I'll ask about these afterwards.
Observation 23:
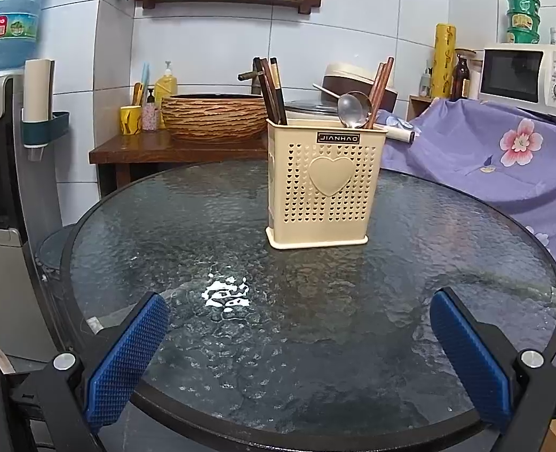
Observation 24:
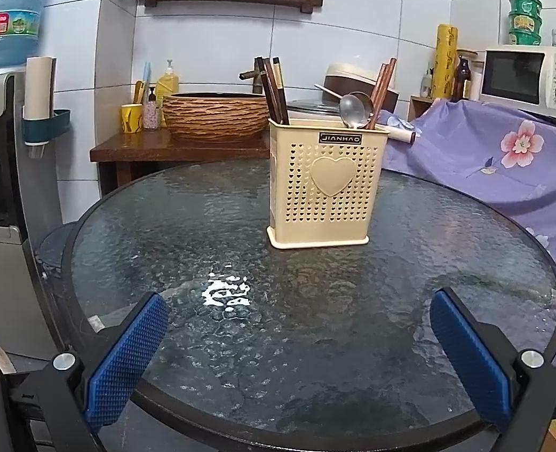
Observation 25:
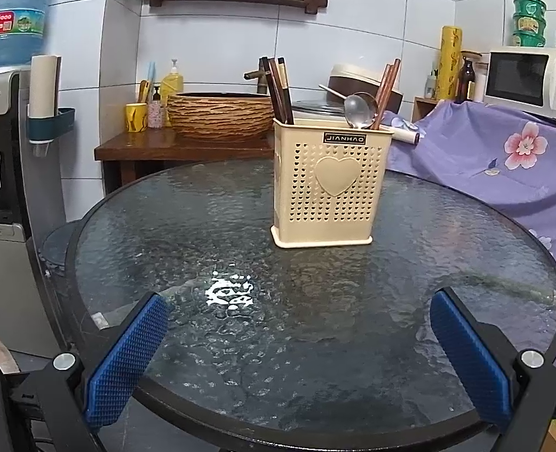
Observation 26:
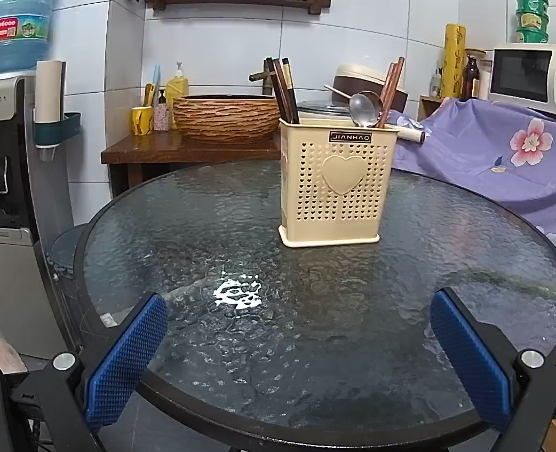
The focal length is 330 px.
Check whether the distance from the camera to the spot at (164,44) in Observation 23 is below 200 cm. yes
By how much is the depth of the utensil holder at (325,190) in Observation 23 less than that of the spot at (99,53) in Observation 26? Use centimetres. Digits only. 41.8
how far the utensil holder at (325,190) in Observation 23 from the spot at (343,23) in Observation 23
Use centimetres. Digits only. 120.4
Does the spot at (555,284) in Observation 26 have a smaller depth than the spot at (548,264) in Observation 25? yes
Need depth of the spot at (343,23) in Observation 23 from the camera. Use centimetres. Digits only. 122.5
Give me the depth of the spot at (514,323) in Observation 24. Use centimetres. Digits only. 28.1
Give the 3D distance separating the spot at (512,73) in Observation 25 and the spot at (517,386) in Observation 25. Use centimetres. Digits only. 127.2
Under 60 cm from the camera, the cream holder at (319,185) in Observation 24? yes
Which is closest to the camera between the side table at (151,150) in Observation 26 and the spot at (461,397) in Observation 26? spot at (461,397) in Observation 26
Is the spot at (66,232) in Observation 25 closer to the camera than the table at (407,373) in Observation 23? no
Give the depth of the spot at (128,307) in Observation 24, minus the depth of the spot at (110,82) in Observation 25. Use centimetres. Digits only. -64.6
